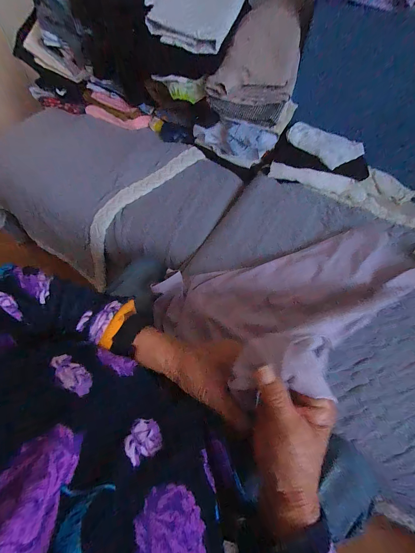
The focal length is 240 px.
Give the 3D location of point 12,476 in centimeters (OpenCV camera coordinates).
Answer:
(-10.5, 10.7, 12.9)

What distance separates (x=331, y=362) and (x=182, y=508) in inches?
13.10

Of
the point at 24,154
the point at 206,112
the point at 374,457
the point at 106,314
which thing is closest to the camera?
the point at 106,314

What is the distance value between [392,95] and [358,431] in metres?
0.74

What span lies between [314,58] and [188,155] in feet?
1.27

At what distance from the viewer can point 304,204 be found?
2.074 feet

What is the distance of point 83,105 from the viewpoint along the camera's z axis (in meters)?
0.90

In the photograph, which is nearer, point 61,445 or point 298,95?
point 61,445

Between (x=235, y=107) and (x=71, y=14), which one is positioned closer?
(x=235, y=107)

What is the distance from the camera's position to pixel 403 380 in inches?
15.98

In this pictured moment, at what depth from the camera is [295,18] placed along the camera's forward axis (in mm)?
551

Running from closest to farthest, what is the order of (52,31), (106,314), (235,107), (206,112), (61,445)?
(61,445) → (106,314) → (235,107) → (206,112) → (52,31)

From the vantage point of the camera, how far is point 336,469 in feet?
1.06

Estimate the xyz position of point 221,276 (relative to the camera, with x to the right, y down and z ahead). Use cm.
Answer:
(2.8, 0.0, 49.4)

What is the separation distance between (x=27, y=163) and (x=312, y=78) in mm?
1531

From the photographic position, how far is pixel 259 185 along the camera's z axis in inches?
26.46

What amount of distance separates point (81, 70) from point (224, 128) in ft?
1.90

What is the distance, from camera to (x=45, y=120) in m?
1.08

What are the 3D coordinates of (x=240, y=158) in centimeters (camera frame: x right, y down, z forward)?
(9.5, -34.6, 69.9)

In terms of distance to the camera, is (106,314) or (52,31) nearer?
(106,314)

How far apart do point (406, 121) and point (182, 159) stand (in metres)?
0.59

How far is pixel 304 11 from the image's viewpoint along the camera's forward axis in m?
0.53

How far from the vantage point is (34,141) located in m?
1.26
